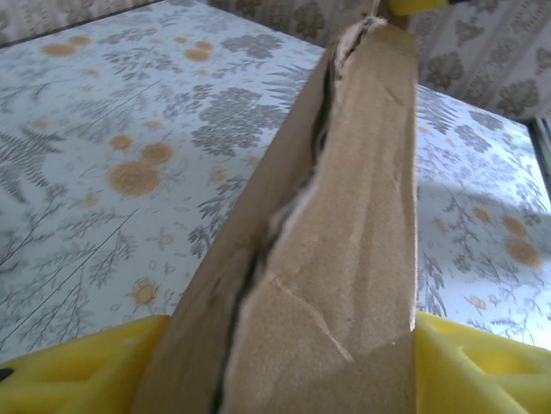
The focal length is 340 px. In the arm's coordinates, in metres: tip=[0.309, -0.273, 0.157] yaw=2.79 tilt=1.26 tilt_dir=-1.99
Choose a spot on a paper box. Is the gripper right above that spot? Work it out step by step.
Paper box: at (344, 259)
Where the gripper would land: (284, 330)
Error right in the picture ≈ 0.013 m
Error up in the picture ≈ 0.013 m
Picture right, in the arm's axes = (cos(yaw), sin(yaw)) = (cos(2.79), sin(2.79)) = (-0.939, 0.344)
Picture up, in the arm's axes = (-sin(yaw), cos(yaw)) = (-0.344, -0.939)
Move = error right × picture right + error up × picture up = 0.013 × (-0.939, 0.344) + 0.013 × (-0.344, -0.939) = (-0.017, -0.008) m
New position = tip + move = (0.309, -0.273) + (-0.017, -0.008) = (0.292, -0.281) m
Length of the move = √((-0.017)² + (-0.008)²) = 0.019 m
Lined up (within 0.02 m)? 0.019 < 0.02, so yes
